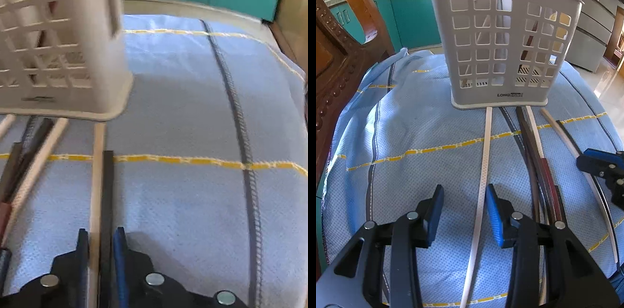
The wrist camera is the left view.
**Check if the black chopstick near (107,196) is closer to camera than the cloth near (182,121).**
Yes

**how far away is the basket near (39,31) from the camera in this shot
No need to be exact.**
0.11 metres

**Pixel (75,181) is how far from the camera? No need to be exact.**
0.14 metres

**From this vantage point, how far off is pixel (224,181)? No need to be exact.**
0.14 metres

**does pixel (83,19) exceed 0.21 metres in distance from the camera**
No

